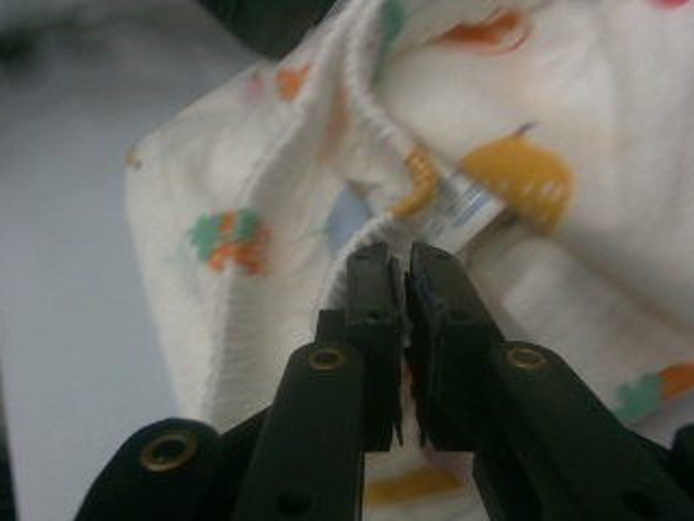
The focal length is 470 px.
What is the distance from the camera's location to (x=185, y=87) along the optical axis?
0.197 m

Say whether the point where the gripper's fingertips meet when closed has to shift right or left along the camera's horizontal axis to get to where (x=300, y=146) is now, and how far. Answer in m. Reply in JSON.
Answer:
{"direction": "left", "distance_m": 0.022}

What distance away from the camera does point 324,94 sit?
11.8 centimetres

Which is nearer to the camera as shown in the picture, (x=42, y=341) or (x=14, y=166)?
(x=42, y=341)

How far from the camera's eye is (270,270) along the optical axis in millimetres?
120

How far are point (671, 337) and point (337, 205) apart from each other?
78 mm

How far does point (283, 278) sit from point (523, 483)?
2.99 inches

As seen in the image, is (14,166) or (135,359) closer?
(135,359)

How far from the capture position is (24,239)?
181 millimetres

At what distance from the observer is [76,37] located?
0.233m

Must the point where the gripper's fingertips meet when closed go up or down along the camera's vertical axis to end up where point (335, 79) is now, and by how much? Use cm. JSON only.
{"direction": "up", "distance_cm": 5.1}

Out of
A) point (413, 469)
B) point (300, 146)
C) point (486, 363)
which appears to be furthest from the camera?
point (300, 146)

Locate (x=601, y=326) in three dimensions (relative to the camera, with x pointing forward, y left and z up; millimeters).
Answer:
(95, -52, -13)

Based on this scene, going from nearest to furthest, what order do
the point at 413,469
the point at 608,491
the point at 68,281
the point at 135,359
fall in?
1. the point at 608,491
2. the point at 413,469
3. the point at 135,359
4. the point at 68,281

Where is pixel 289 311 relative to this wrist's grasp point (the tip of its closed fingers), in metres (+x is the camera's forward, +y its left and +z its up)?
(0.006, 0.024, -0.006)

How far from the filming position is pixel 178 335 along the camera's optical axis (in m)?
0.141

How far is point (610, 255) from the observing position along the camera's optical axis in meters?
0.095

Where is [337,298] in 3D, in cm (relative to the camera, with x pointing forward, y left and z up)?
(9.9, 0.2, -0.8)

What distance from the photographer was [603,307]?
0.096 m

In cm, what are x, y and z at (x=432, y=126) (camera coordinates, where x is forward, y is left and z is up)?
(11.6, -2.1, 3.3)

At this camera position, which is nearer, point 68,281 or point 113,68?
point 68,281

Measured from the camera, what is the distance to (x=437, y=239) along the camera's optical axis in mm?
106

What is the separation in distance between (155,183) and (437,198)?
0.328ft

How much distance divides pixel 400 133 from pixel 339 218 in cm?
2.5

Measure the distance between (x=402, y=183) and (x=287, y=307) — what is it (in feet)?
0.136

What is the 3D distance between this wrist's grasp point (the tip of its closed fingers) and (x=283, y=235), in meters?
0.031

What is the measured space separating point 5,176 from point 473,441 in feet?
0.713
